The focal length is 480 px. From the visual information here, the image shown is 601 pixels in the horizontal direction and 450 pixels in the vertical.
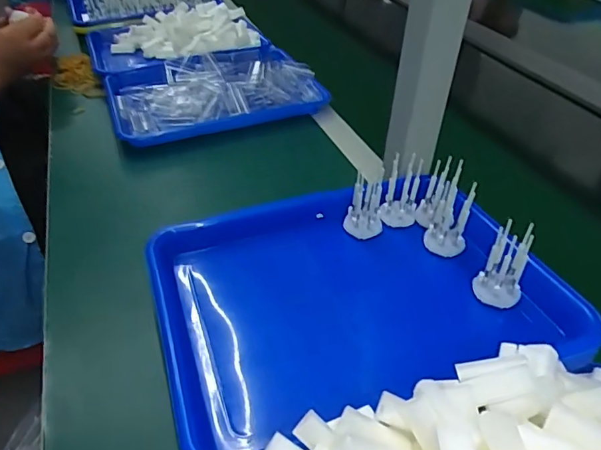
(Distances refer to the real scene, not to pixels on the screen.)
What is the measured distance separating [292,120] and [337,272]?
0.329 meters

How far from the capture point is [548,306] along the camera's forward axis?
1.333ft

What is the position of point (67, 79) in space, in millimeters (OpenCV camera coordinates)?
(-450, -282, 898)

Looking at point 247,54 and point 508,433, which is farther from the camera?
point 247,54

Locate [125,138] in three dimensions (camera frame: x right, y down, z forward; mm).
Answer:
(-252, -126, 677)

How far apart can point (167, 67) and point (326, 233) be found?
1.712ft

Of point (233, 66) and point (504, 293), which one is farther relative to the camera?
point (233, 66)

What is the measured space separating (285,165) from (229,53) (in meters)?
0.270

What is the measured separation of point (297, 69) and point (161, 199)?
12.43 inches

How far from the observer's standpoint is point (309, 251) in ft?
1.668

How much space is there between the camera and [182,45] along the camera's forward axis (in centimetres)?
93.6

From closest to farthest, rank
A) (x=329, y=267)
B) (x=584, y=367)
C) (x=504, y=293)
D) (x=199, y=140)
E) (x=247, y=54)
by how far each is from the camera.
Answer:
(x=584, y=367) → (x=504, y=293) → (x=329, y=267) → (x=199, y=140) → (x=247, y=54)

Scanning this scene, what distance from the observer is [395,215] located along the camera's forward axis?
1.692ft

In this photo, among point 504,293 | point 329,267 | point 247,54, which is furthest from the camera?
point 247,54

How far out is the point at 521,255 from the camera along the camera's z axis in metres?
0.411

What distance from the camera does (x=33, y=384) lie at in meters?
1.173

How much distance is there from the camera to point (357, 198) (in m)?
0.495

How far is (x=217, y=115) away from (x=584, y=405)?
1.910 ft

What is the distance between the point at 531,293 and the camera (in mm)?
417

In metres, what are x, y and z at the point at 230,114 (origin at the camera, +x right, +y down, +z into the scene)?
(-0.110, -0.173, 0.742)

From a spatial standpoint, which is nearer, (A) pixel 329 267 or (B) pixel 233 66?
(A) pixel 329 267

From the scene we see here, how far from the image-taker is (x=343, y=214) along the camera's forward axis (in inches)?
20.11

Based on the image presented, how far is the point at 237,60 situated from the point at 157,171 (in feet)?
0.923
